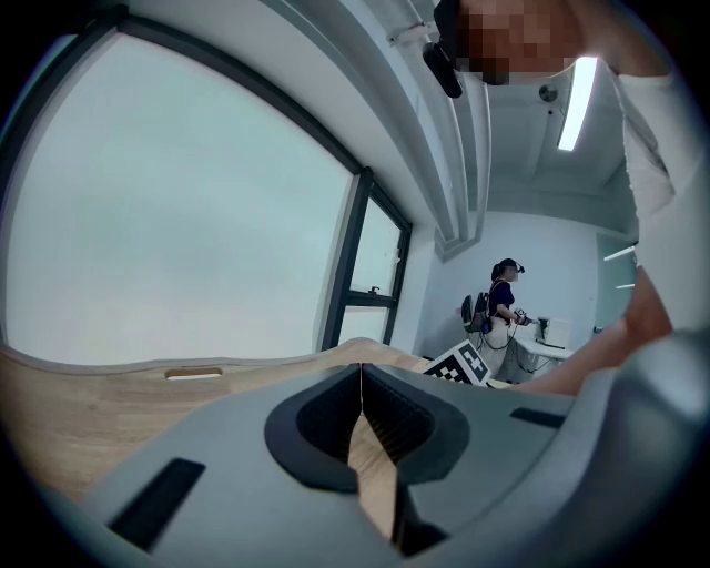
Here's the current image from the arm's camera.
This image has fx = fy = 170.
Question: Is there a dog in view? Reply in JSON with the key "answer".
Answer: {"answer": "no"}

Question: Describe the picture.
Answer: A fisheye view over a grey gripper with black jaws shows a wooden table by large windows, a person close by on the right, and another person wearing a cap and backpack standing in the background.

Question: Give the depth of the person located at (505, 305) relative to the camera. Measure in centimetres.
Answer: 144.4 cm

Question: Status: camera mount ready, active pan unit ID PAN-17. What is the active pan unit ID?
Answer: It is PAN-17.

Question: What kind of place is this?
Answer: It is an indoor room with white walls, large windows and a wooden table.

